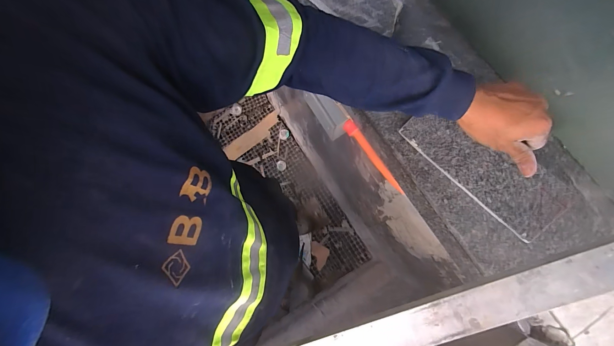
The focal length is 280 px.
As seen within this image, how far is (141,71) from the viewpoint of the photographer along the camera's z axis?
19.1cm

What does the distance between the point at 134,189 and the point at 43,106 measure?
6.6 cm

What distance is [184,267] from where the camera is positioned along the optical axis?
230mm

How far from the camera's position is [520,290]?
261 mm

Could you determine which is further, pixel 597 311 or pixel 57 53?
pixel 597 311

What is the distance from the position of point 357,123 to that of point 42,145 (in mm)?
419

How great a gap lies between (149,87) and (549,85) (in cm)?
72.2

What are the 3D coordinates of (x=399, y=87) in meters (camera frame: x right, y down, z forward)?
(0.111, -0.102, 0.330)

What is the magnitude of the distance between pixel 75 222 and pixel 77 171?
0.095 ft

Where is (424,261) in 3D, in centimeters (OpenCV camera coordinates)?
(28.3, 21.3, 66.1)

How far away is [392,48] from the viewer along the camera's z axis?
1.057 feet

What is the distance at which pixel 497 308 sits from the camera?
26.2cm

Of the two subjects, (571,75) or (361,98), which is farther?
(571,75)

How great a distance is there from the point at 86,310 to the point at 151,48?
0.569ft

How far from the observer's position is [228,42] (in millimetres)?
245

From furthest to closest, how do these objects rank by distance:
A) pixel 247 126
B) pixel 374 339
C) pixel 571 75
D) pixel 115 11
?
pixel 247 126 > pixel 571 75 > pixel 374 339 > pixel 115 11

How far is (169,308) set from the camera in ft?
0.728

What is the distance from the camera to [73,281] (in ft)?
0.506

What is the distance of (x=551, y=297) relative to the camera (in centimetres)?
25.3

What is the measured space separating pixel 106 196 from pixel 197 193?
0.075m

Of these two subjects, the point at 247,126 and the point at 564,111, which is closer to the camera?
the point at 564,111

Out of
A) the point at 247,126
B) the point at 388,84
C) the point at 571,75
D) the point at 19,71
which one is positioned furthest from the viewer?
the point at 247,126

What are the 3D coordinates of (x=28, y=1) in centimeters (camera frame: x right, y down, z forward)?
(-13.9, -8.5, 13.7)
